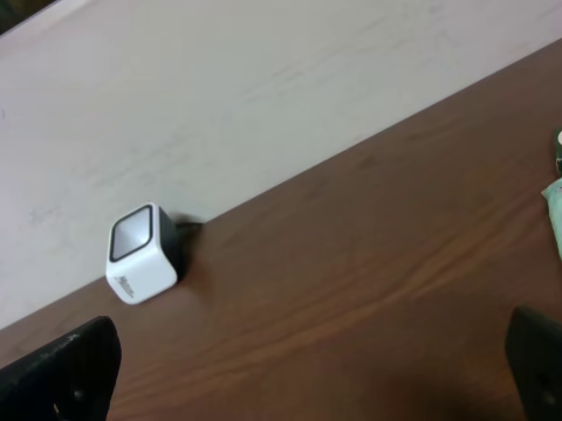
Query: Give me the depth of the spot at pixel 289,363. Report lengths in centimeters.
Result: The z-distance from the camera to the spot at pixel 289,363 is 32 centimeters.
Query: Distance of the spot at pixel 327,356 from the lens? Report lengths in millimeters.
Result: From the viewpoint of this photo, the spot at pixel 327,356 is 308 millimeters away.
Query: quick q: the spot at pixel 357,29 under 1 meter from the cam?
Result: Yes
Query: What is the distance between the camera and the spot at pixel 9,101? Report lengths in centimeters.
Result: In camera coordinates, the spot at pixel 9,101 has a depth of 55 centimeters.
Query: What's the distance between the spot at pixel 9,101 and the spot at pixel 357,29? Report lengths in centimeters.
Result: Between the spot at pixel 9,101 and the spot at pixel 357,29, the distance is 50 centimeters.
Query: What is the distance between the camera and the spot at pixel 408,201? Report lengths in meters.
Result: The spot at pixel 408,201 appears at a camera distance of 0.42 meters.
